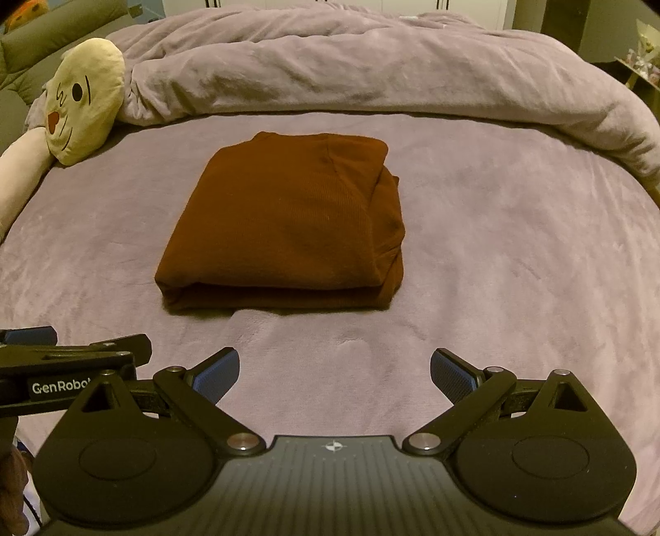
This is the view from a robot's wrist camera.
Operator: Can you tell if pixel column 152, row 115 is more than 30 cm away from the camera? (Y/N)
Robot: Y.
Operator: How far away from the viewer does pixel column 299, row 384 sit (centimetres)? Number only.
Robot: 22.8
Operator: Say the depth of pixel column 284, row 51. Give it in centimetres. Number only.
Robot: 43.5
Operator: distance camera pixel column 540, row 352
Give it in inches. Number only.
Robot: 8.9
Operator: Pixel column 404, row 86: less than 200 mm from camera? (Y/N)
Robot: N.
